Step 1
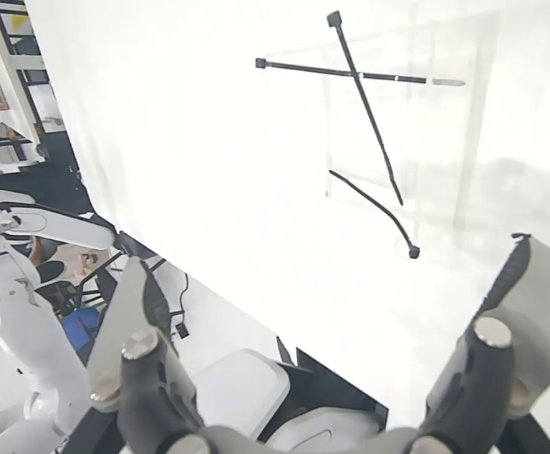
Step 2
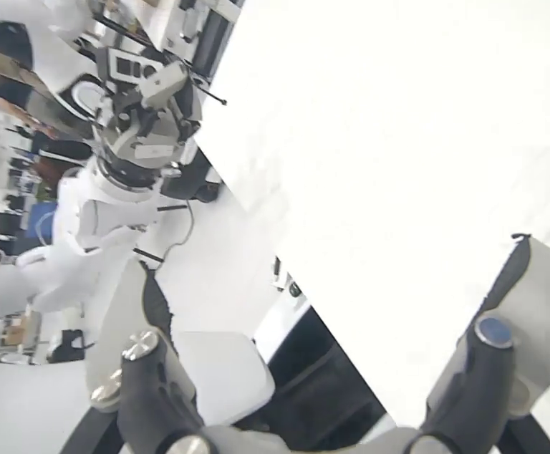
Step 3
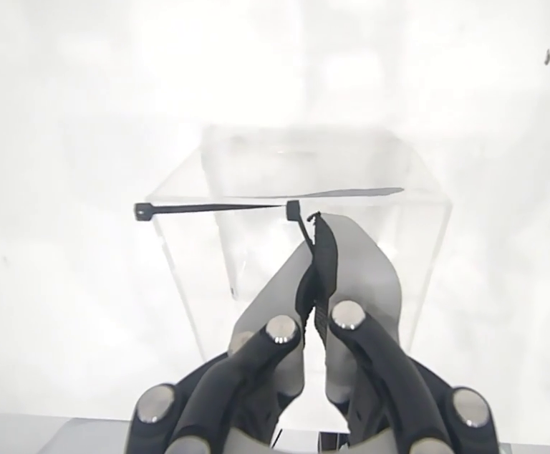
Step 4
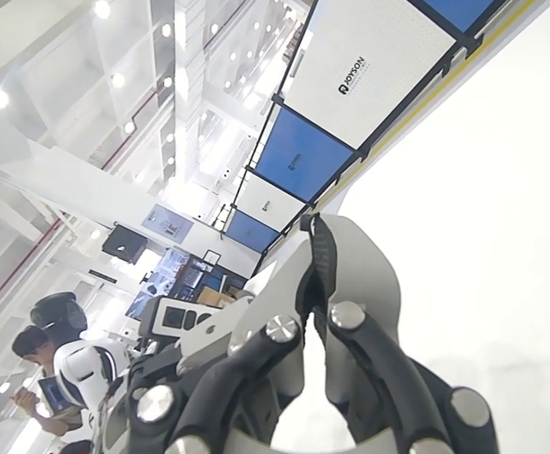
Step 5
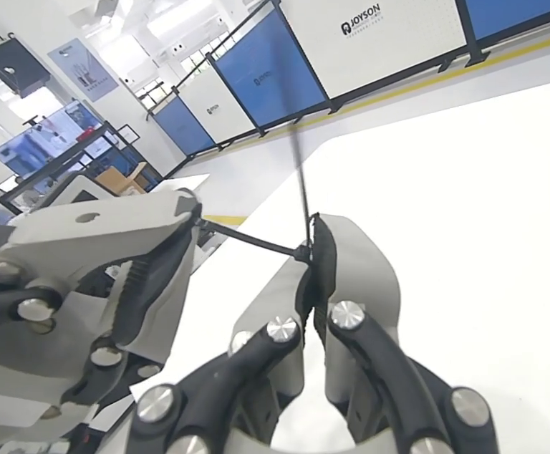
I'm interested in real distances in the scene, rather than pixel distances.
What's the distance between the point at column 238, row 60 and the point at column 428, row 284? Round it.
370 cm
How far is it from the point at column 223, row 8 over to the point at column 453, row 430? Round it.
680 cm
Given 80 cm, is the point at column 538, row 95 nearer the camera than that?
yes
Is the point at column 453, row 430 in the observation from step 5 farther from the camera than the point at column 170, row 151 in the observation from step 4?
no
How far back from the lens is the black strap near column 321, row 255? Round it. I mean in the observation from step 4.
10 cm
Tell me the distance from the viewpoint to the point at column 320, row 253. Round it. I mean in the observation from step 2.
36 cm
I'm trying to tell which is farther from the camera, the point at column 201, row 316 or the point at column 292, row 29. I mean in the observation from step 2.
the point at column 201, row 316
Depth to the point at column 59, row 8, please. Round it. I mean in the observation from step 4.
460 cm
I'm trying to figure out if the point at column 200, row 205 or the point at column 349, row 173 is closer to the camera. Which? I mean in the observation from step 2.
the point at column 349, row 173
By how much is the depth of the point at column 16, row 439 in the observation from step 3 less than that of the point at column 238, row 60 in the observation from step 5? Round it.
126 cm
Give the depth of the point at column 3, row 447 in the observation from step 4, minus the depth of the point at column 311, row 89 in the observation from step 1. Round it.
507 cm
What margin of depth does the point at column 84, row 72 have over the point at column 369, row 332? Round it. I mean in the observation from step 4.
520 cm
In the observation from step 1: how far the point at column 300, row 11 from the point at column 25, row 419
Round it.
85 cm
